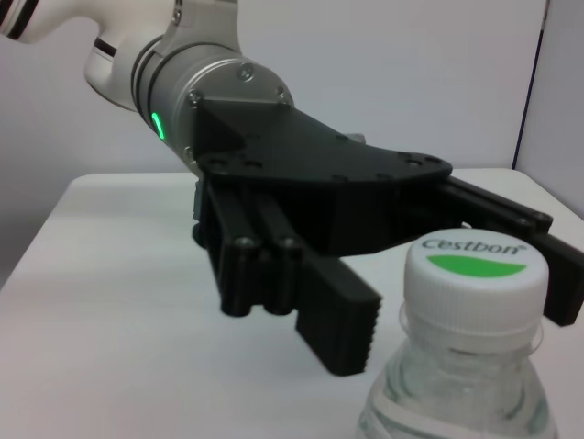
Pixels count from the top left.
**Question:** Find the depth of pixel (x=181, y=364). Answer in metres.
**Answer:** 0.406 m or so.

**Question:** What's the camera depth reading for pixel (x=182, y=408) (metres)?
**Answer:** 0.368 m, roughly.

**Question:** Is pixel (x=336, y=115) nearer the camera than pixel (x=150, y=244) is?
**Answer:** no

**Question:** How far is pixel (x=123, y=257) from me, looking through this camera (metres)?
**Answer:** 0.536 m, roughly.

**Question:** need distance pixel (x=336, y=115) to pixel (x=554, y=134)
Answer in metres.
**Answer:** I get 0.275 m.

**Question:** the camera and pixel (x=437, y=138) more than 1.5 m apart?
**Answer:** no

